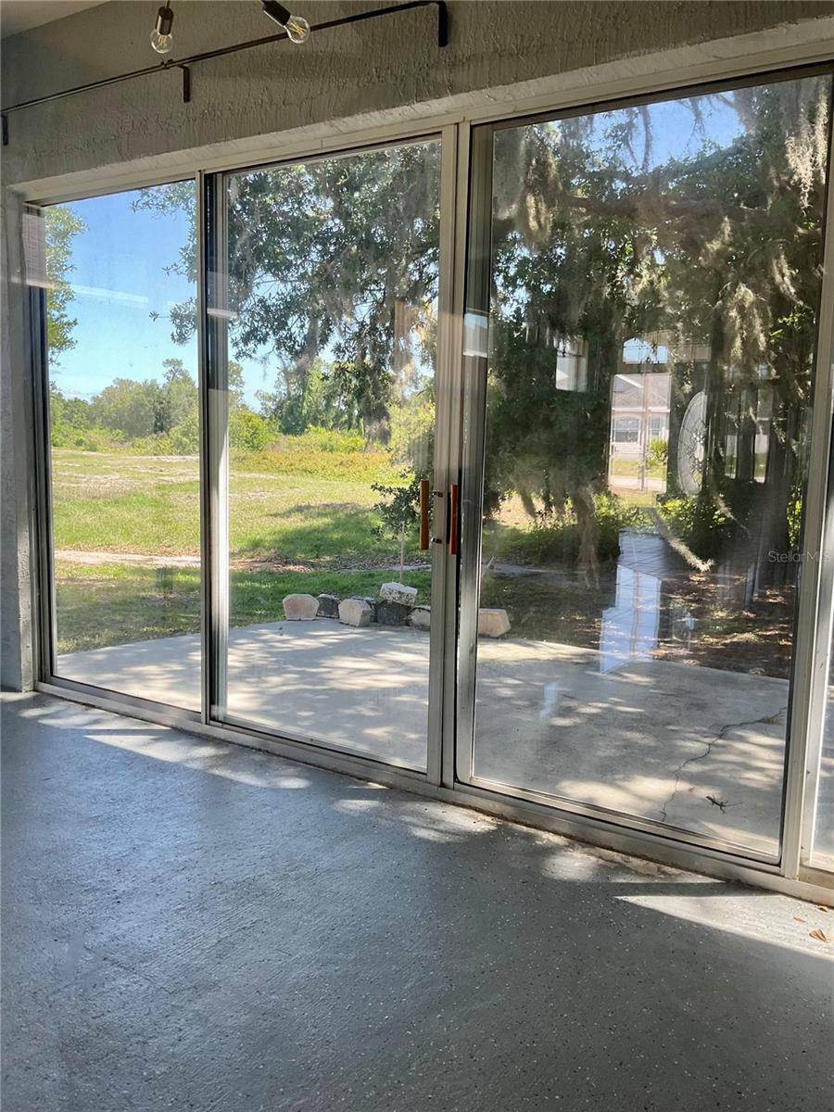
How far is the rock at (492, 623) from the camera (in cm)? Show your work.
Opposite edges: (477, 623), (510, 623)
Physical size: about 24.2 cm
Size in pixels = 510 - 477 = 33 px
Focal length: about 930 px
Depth = focal length * physical size / size in pixels = 930 * 24.2 / 33 = 682.0 cm
